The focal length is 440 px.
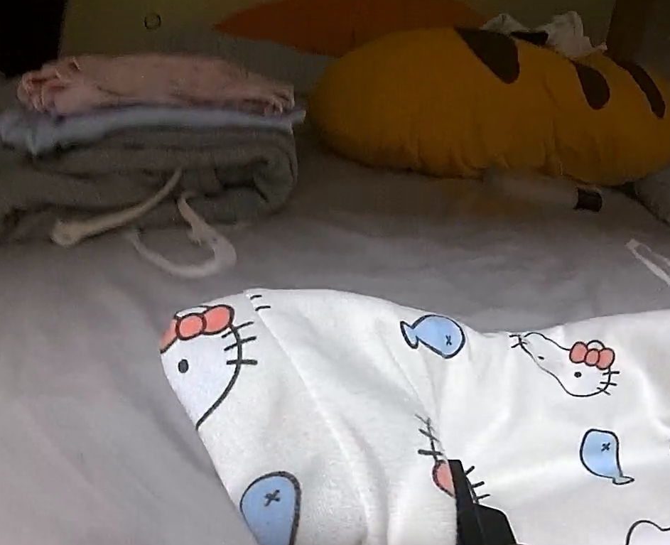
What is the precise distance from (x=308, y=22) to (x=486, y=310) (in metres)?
0.76

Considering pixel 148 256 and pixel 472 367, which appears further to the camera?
pixel 148 256

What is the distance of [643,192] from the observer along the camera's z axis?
0.64m

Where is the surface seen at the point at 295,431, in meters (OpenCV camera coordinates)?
(-0.010, 0.037, 0.098)

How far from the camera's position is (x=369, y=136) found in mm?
476

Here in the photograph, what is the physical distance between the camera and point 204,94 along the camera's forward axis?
13.89 inches

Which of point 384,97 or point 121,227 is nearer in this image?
point 121,227

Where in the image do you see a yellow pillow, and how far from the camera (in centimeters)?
(504, 106), 47.6 centimeters

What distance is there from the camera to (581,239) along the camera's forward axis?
40.9 centimetres

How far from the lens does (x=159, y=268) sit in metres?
0.28

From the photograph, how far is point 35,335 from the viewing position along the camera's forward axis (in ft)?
0.67

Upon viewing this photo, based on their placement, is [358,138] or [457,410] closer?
[457,410]

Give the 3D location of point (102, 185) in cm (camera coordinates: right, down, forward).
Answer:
(-19.7, -8.2, 32.9)

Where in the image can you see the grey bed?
(6, 383)

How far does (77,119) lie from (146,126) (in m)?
0.07

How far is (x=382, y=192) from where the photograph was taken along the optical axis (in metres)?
0.45

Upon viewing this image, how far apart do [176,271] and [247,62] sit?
56.0 centimetres

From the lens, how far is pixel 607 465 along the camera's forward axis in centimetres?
11.1

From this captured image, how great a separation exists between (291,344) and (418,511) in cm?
5.6
